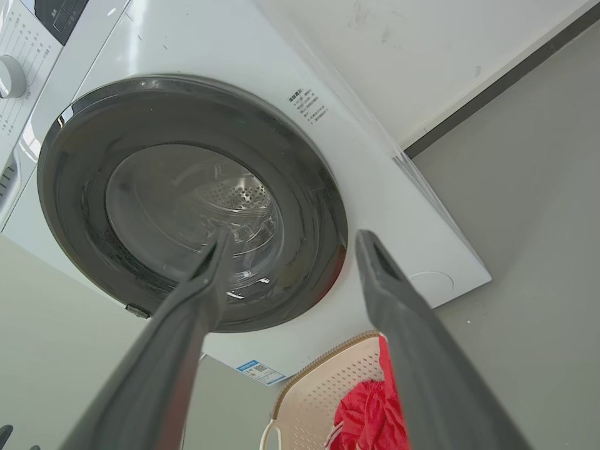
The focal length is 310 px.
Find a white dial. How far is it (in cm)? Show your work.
Position in the image: (8, 77)
Opposite edges: (1, 55), (16, 97)
Apparent size = √((16 − 1)² + (97 − 55)²) = 45 px
Actual size ≈ 5.5 cm
Depth = focal length × actual size ÷ apparent size = 310 × 5.5 ÷ 45 = 37.9 cm
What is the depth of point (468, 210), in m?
0.749
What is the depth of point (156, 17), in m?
0.352
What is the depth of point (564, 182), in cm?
60.5
